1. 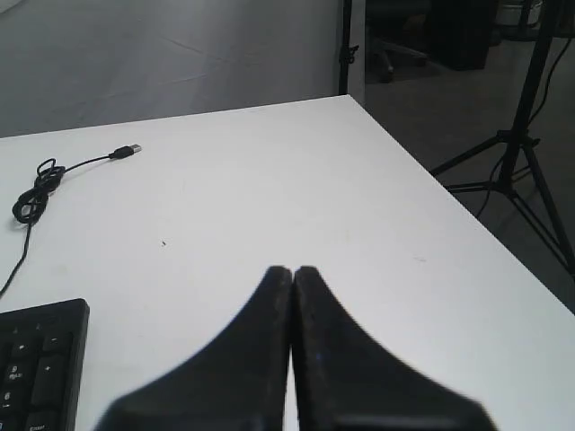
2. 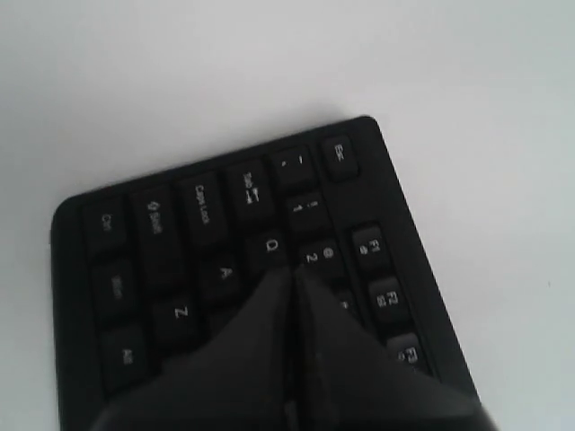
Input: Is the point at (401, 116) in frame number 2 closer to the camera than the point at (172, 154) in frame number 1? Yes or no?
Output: Yes
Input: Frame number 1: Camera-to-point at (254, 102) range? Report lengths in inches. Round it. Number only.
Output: 40
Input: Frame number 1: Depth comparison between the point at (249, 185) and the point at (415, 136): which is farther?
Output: point at (415, 136)
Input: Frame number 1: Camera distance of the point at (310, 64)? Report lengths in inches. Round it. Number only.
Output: 40
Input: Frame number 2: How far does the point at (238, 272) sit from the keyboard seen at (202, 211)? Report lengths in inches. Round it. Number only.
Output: 1
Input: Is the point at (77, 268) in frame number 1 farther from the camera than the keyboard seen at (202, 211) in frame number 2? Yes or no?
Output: Yes
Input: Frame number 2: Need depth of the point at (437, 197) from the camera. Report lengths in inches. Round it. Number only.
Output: 8
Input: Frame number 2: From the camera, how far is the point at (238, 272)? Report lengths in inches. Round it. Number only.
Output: 6
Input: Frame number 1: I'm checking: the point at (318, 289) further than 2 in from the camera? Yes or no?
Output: Yes
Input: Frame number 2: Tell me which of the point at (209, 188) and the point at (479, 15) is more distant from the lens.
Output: point at (479, 15)
